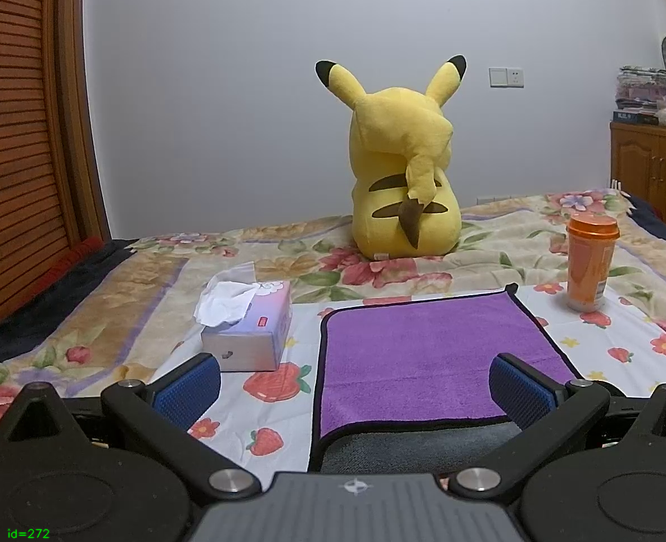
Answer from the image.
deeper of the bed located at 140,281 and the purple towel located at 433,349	the bed
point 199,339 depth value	0.57 m
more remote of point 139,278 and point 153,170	point 153,170
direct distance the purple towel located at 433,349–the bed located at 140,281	0.60 m
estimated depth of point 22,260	0.68 m
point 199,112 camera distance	1.71 m
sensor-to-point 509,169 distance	1.80 m
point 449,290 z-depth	0.70 m
